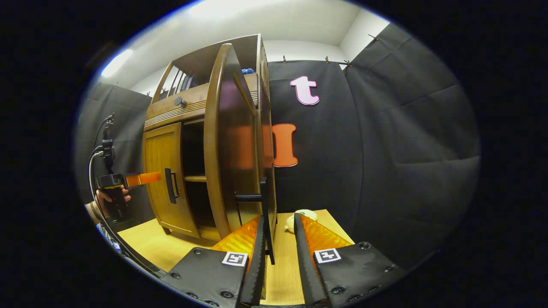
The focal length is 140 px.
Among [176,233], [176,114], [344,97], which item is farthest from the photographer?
[344,97]

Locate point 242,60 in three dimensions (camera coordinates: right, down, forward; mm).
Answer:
(-203, -691, 644)

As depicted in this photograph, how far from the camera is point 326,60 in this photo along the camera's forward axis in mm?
895

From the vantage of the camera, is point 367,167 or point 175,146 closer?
point 175,146

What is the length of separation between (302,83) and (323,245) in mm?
1114

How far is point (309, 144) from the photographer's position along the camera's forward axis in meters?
0.91

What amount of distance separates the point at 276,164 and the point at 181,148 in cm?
61.7

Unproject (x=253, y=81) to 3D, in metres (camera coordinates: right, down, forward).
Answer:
(-0.069, -0.283, 0.385)

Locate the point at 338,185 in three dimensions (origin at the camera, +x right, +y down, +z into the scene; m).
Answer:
(0.452, 0.228, 0.878)

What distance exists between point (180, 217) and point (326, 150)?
37.12 inches

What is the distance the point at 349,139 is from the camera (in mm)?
867

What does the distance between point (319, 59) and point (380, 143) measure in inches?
39.59

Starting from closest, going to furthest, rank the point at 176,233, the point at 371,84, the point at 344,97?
the point at 176,233, the point at 371,84, the point at 344,97

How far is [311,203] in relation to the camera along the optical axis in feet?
2.96

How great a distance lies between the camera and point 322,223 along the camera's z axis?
2.136ft

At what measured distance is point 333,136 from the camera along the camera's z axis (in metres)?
0.89

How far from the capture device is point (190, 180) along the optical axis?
412 mm

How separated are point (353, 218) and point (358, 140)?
67.1 centimetres

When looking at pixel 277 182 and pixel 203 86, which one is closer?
pixel 203 86

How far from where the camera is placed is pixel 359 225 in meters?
0.77

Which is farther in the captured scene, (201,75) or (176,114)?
(201,75)

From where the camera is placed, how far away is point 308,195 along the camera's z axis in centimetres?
90.6

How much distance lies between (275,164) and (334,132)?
0.49 meters
